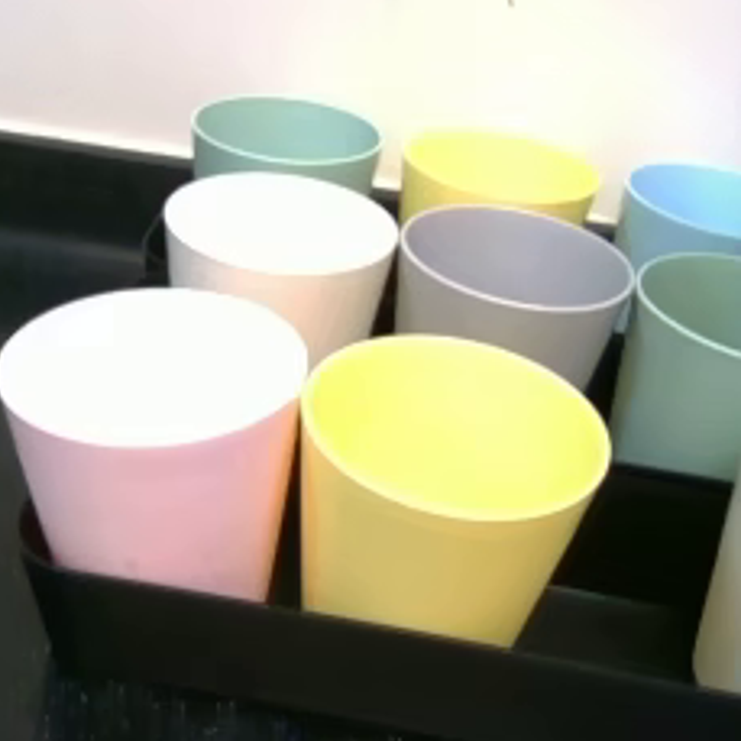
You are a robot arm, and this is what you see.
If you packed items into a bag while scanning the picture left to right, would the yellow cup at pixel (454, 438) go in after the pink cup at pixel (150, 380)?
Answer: yes
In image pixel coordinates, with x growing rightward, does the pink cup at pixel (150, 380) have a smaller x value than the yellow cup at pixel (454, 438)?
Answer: yes
